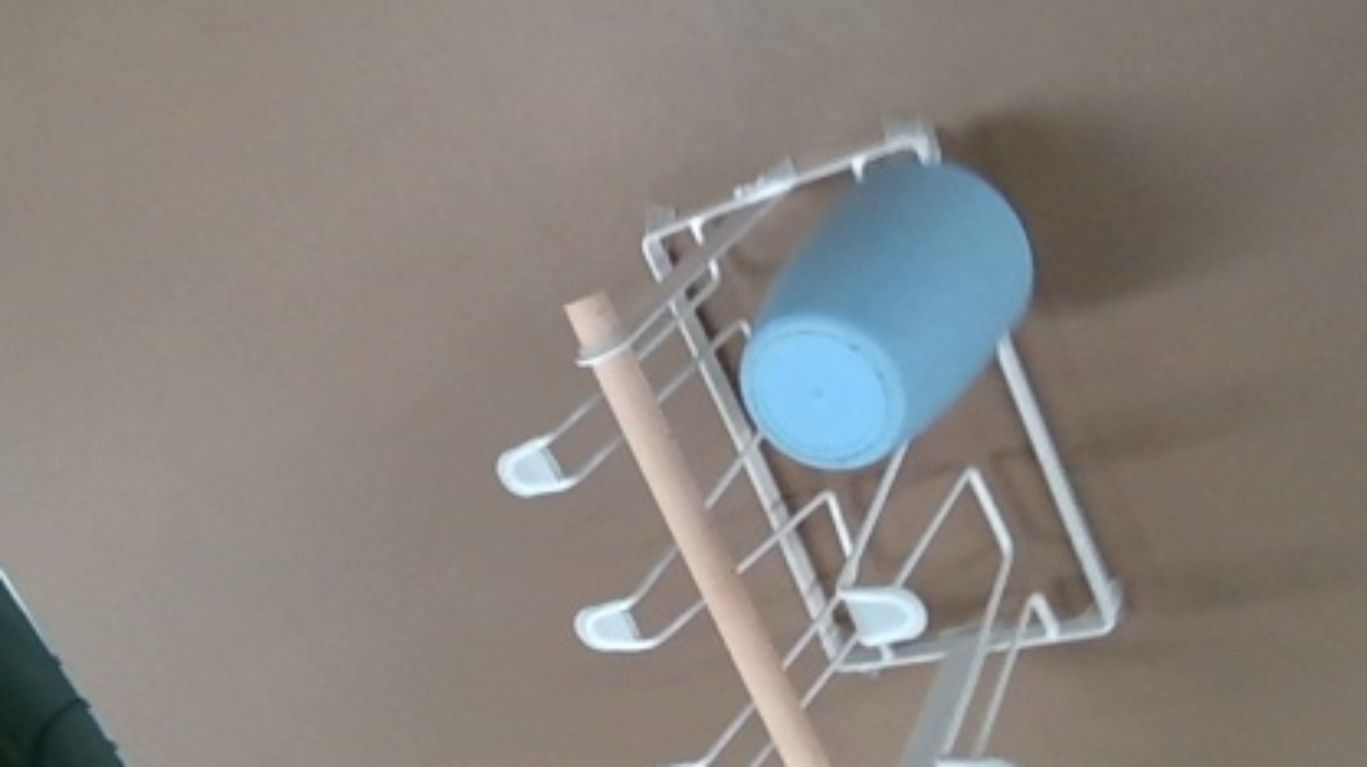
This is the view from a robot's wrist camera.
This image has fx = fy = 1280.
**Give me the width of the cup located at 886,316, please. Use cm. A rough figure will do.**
7cm

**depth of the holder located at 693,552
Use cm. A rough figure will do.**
41cm

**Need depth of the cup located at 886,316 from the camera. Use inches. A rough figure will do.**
15in

